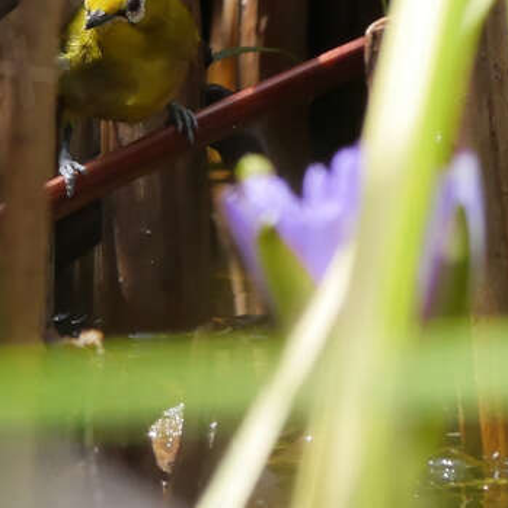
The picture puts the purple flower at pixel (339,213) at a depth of six hundred seventy millimetres.
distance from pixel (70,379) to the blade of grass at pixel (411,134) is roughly one hundred twenty-seven millimetres
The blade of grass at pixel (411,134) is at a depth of six hundred six millimetres.
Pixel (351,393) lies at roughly six hundred one millimetres from the camera.
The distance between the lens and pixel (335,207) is six hundred seventy-two millimetres.
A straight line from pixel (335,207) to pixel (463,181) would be thirty-eight millimetres long.
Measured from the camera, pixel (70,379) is six hundred sixty-five millimetres away.
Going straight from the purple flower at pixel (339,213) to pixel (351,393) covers eighty-two millimetres.
